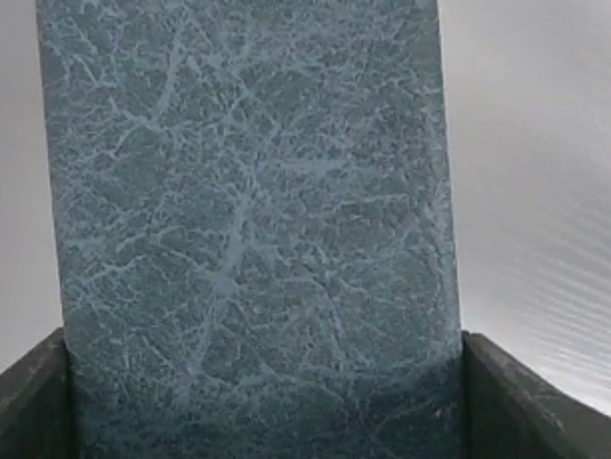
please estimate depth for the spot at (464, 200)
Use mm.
Somewhere near 231 mm.

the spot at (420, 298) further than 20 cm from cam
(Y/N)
N.

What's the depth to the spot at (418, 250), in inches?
It's roughly 4.7 in from the lens.

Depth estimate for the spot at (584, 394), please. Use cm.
25.4 cm.

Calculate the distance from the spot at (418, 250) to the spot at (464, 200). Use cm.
About 11.5 cm.

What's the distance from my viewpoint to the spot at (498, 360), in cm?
I'd estimate 12.3 cm.

